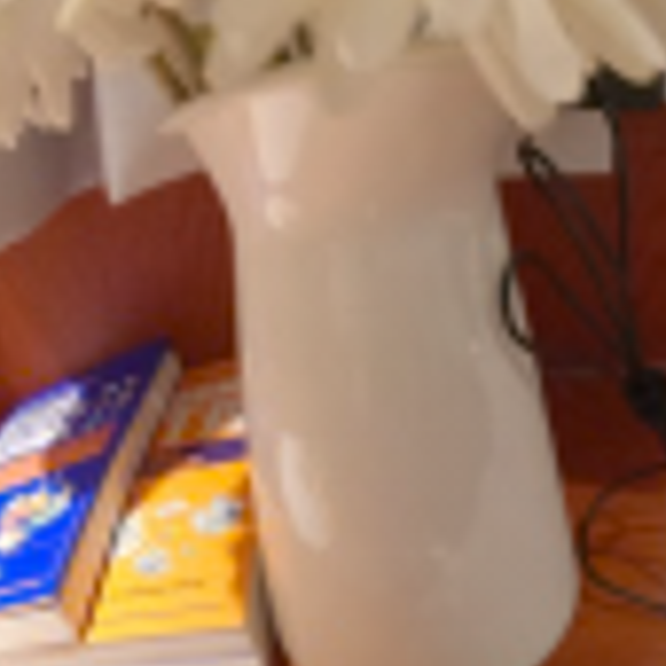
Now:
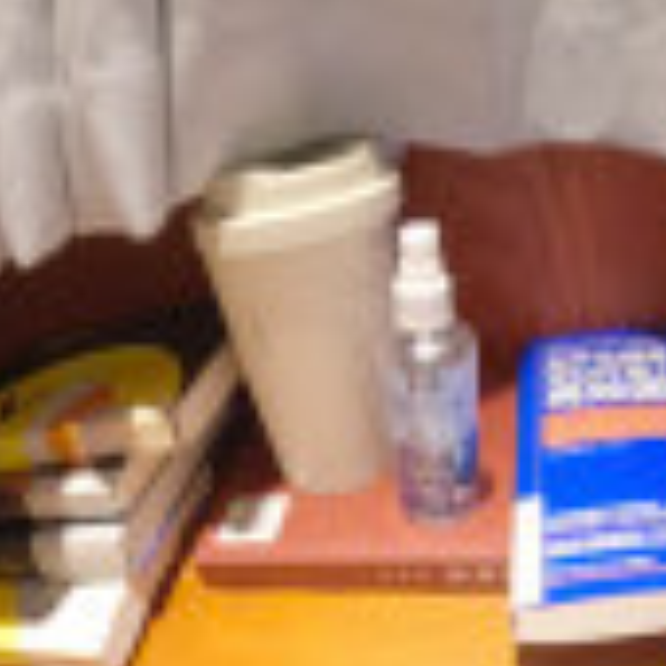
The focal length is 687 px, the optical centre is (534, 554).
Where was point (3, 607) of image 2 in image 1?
out of view
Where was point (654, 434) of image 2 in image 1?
[5, 487]
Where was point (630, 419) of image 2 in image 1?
[3, 475]
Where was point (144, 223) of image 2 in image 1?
out of view
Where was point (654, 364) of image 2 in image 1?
[58, 412]
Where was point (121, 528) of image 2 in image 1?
out of view
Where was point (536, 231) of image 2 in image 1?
out of view
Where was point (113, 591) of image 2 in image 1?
out of view
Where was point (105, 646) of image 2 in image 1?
out of view
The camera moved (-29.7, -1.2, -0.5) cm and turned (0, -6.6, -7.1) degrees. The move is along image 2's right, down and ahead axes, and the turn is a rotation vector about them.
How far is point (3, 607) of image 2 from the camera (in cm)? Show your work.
Match in image 1: out of view, so can't triangulate
Estimated depth ≈ 27.8 cm
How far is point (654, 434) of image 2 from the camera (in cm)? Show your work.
Match in image 1: (5, 487)
Lens distortion: too large to triangulate
Estimated depth ≈ 31.6 cm
